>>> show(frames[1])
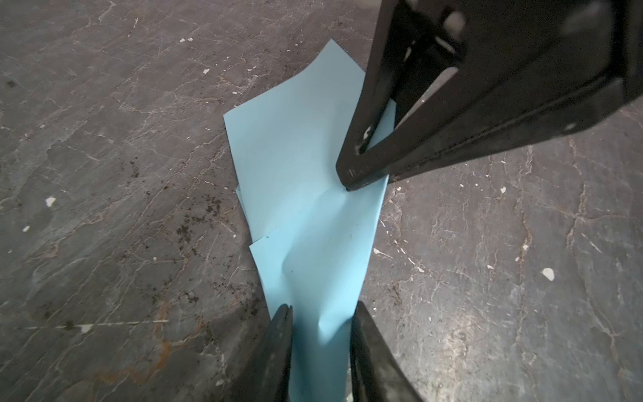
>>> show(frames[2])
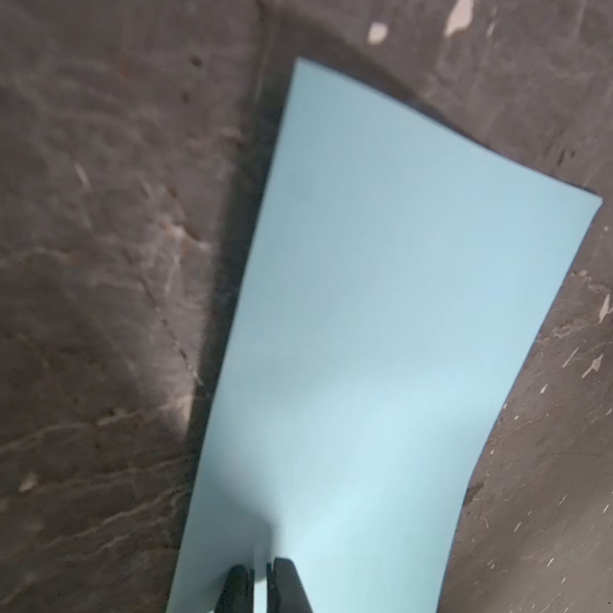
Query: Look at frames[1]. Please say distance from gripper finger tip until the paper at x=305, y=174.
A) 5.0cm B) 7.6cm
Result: B
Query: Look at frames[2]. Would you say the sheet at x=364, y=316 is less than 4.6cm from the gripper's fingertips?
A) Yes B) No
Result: B
